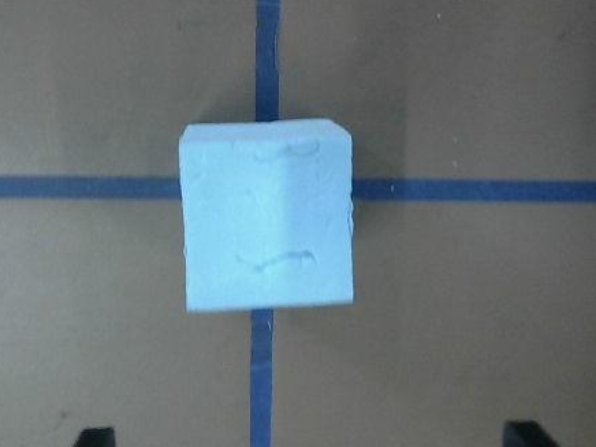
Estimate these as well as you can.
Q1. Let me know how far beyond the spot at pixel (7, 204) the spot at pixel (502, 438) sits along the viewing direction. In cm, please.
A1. 5.8 cm

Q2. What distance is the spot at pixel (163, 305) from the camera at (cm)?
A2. 28.9 cm

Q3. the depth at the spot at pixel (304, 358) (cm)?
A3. 30.2 cm

